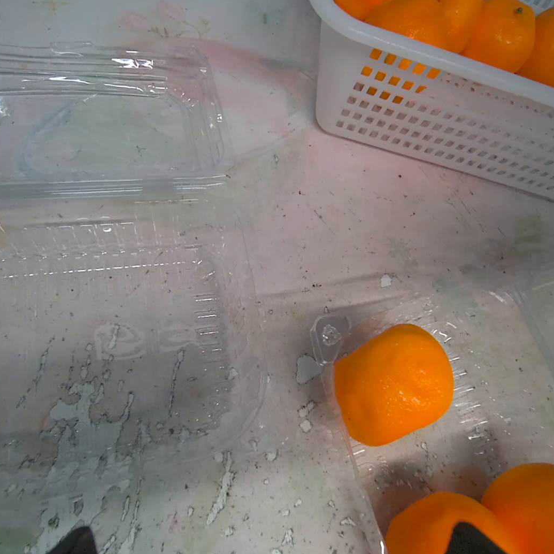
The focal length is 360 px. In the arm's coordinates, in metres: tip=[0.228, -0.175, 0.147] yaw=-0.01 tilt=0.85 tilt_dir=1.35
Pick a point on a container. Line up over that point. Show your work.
Container: at (32, 341)
Where the gripper would land: (222, 492)
Gap right in the picture: about -0.123 m
Gap up in the picture: about 0.085 m
Picture right, in the arm's axes = (cos(yaw), sin(yaw)) = (cos(-0.01), sin(-0.01)) = (1.000, -0.010)
Picture up, in the arm's axes = (-sin(yaw), cos(yaw)) = (0.010, 1.000)
Move = gap right * picture right + gap up * picture up = -0.123 * (1.000, -0.010) + 0.085 * (0.010, 1.000) = (-0.122, 0.086) m
Goal = tip + move = (0.228, -0.175) + (-0.122, 0.086) = (0.106, -0.089) m
Length of the move = sqrt((-0.122)^2 + 0.086^2) = 0.149 m
Already lined up (within 0.02 m)? 0.149 >= 0.02, so no
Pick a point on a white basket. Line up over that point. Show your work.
White basket: at (410, 98)
Where the gripper would land: (222, 492)
Gap right in the picture: about 0.125 m
Gap up in the picture: about 0.260 m
Picture right, in the arm's axes = (cos(yaw), sin(yaw)) = (cos(-0.01), sin(-0.01)) = (1.000, -0.010)
Picture up, in the arm's axes = (-sin(yaw), cos(yaw)) = (0.010, 1.000)
Move = gap right * picture right + gap up * picture up = 0.125 * (1.000, -0.010) + 0.260 * (0.010, 1.000) = (0.128, 0.259) m
Goal = tip + move = (0.228, -0.175) + (0.128, 0.259) = (0.356, 0.084) m
Length of the move = sqrt(0.128^2 + 0.259^2) = 0.289 m
Already lined up (within 0.02 m)? 0.289 >= 0.02, so no
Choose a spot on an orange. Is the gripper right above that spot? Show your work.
Orange: at (392, 379)
Where the gripper would land: (222, 492)
Gap right in the picture: about 0.084 m
Gap up in the picture: about 0.056 m
Picture right, in the arm's axes = (cos(yaw), sin(yaw)) = (cos(-0.01), sin(-0.01)) = (1.000, -0.010)
Picture up, in the arm's axes = (-sin(yaw), cos(yaw)) = (0.010, 1.000)
Move = gap right * picture right + gap up * picture up = 0.084 * (1.000, -0.010) + 0.056 * (0.010, 1.000) = (0.085, 0.055) m
Goal = tip + move = (0.228, -0.175) + (0.085, 0.055) = (0.313, -0.120) m
Length of the move = sqrt(0.085^2 + 0.055^2) = 0.101 m
Lined up (within 0.02 m)? 0.101 >= 0.02, so no
